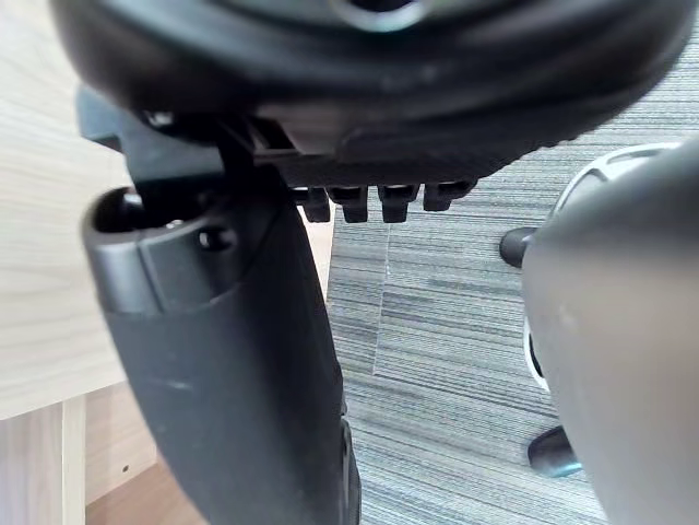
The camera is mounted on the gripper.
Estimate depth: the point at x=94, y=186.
226 millimetres
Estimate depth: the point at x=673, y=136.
486 millimetres
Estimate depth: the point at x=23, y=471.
240 millimetres
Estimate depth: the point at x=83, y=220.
47 millimetres
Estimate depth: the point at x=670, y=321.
102 millimetres
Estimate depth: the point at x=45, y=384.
213 millimetres
